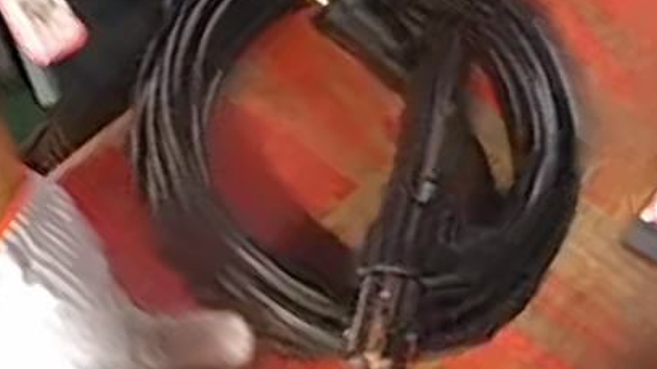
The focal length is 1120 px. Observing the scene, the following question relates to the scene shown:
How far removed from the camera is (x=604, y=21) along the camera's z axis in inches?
25.56

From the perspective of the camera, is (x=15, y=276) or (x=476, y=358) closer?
(x=15, y=276)

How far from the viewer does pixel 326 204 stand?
0.589 meters

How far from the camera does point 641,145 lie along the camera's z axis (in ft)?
2.037

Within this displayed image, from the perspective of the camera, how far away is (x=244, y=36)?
1.958 feet

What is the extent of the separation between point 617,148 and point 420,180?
0.147m

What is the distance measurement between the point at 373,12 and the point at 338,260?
135mm

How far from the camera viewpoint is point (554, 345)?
58.3 cm

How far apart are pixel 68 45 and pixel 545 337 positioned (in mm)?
297

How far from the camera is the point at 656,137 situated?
24.53 inches

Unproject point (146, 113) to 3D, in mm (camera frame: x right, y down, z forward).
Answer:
(-94, -37, 576)

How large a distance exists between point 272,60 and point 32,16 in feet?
0.700

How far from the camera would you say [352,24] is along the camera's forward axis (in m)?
0.600

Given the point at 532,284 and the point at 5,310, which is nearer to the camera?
the point at 5,310

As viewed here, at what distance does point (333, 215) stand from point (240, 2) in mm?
123

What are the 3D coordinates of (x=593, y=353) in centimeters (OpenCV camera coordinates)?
(13.4, 8.5, 59.1)

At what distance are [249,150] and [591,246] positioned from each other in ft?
0.611

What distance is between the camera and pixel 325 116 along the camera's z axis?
600 millimetres

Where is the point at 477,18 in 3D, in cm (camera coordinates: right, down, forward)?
(7.8, -8.7, 59.1)

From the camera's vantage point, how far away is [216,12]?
0.587 metres
